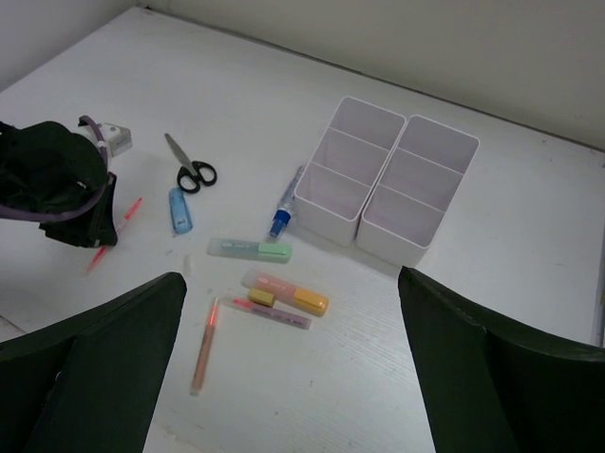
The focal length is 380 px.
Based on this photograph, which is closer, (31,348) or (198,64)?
(31,348)

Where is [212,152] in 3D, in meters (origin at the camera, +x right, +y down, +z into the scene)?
(-0.156, -0.128, 0.648)

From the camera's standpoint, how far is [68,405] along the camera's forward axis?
7.7 centimetres

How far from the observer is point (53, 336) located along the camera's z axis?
83 mm

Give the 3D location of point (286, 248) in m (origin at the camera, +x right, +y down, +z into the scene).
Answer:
(-0.023, 0.031, 0.528)

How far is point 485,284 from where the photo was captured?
50.9 centimetres

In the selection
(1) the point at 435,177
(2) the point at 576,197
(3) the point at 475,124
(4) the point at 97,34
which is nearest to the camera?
(1) the point at 435,177

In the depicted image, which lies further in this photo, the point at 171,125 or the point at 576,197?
the point at 171,125

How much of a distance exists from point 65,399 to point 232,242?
46.4cm

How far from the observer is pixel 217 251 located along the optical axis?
53.4cm

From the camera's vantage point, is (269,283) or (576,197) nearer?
(269,283)

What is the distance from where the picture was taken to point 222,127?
26.83 inches

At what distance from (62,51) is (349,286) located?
84.5 centimetres

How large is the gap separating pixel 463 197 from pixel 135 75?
678 millimetres

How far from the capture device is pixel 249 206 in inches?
22.97

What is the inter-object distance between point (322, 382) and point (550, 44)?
608 mm

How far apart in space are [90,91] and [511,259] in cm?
81.2

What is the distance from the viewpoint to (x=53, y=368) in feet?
0.238

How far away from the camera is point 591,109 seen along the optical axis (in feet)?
2.038

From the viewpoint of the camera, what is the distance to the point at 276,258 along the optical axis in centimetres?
52.5

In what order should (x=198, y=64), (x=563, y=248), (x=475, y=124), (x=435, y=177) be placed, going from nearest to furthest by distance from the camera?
(x=435, y=177) → (x=563, y=248) → (x=475, y=124) → (x=198, y=64)

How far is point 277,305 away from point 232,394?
0.120m

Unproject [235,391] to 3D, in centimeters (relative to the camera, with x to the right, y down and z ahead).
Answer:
(-7.9, 19.3, 43.6)
